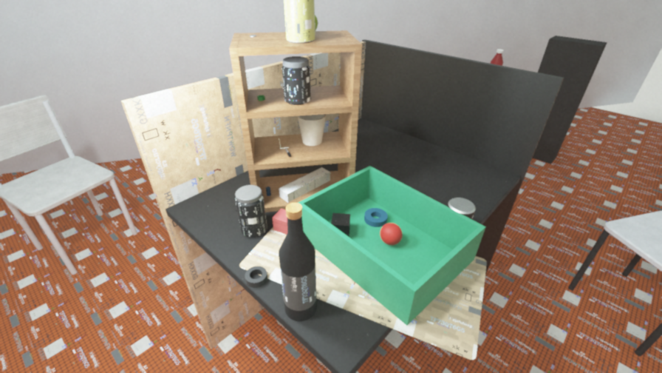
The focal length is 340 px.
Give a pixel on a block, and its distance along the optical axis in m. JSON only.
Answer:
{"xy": [341, 222], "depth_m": 0.972}

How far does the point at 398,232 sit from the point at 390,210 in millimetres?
163

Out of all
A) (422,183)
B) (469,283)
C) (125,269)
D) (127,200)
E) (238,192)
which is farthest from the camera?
(127,200)

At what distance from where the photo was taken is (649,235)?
155.1 cm

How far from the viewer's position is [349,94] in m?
0.966

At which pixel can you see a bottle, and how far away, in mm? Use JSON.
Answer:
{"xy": [298, 268], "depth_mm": 673}

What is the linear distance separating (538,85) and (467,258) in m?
0.669

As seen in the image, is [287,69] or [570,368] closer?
[287,69]

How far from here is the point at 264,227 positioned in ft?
3.271

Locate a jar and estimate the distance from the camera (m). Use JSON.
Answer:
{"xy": [296, 80], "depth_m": 0.899}

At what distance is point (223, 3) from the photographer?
2522mm

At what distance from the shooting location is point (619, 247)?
83.97 inches

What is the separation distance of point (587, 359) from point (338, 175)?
1443mm

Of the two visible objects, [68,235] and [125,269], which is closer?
[125,269]

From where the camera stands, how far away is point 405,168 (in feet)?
4.346

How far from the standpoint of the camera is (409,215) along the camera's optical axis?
1.038 meters

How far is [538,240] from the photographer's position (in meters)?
2.183

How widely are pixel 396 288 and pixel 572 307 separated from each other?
5.161 ft

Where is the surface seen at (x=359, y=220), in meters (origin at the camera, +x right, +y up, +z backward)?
(0.089, -0.108, -1.059)

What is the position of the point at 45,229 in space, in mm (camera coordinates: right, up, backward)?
(-1461, -217, -1731)
